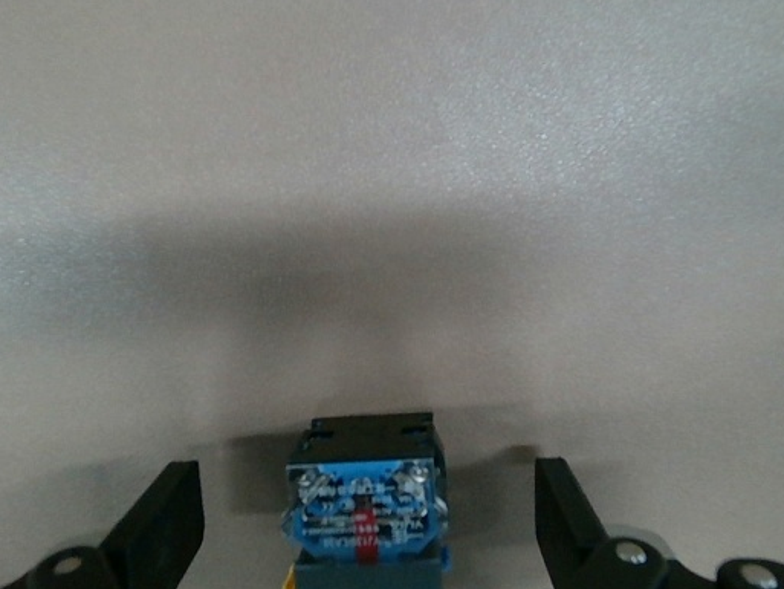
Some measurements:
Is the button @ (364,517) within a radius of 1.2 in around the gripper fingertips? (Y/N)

N

